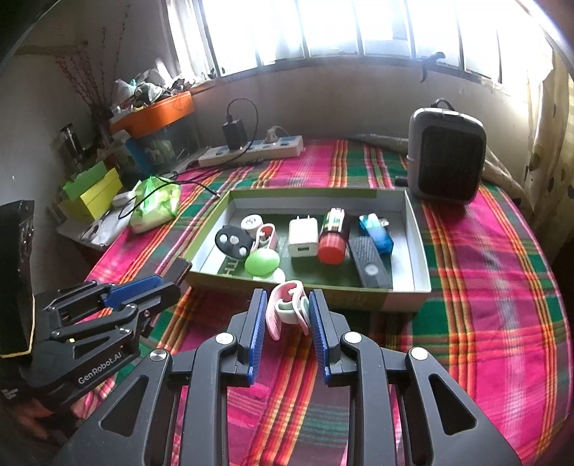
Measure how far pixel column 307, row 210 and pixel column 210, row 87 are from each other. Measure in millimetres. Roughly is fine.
568
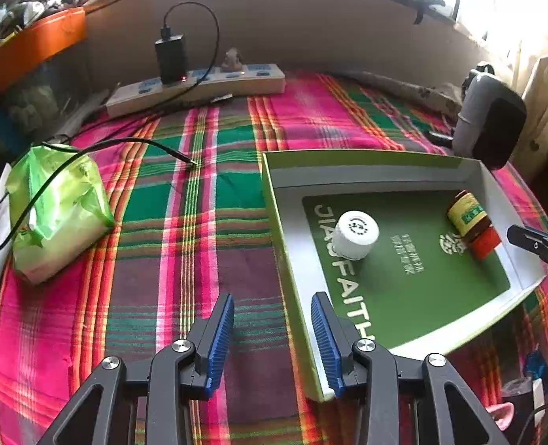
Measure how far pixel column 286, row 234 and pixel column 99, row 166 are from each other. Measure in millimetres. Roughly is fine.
205
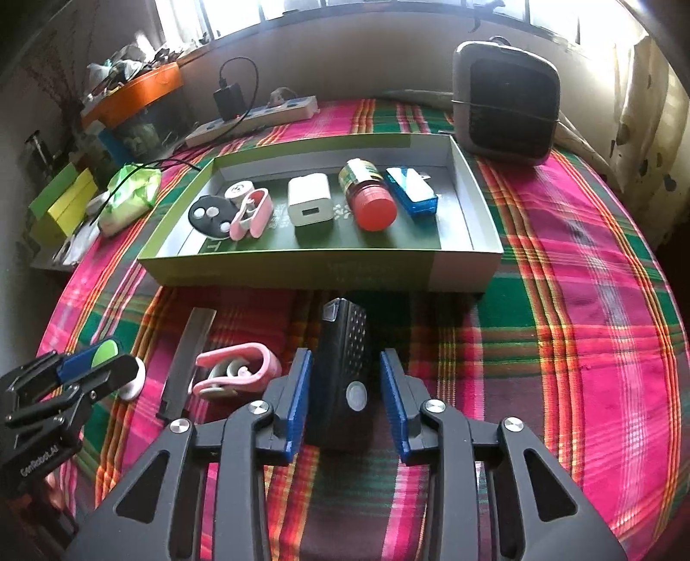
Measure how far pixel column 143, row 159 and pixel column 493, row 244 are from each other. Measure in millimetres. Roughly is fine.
706
